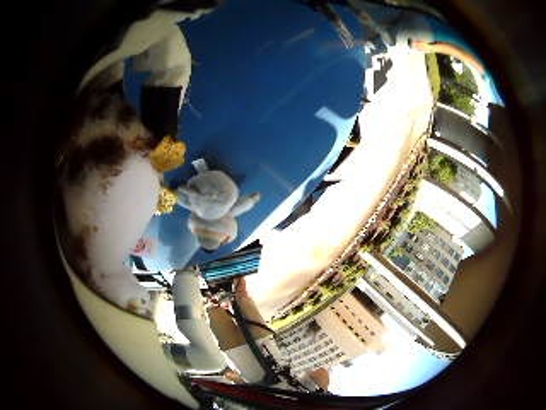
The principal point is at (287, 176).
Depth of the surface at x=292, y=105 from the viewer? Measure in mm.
219 millimetres, roughly.

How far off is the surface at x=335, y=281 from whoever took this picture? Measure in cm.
Approximately 444.5 centimetres.

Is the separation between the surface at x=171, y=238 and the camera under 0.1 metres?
no

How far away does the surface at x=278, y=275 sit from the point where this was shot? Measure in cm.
Close to 238.5 centimetres.

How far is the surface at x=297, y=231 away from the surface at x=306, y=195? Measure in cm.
I get 177.6 centimetres.

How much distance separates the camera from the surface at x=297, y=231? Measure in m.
2.013 metres from the camera.

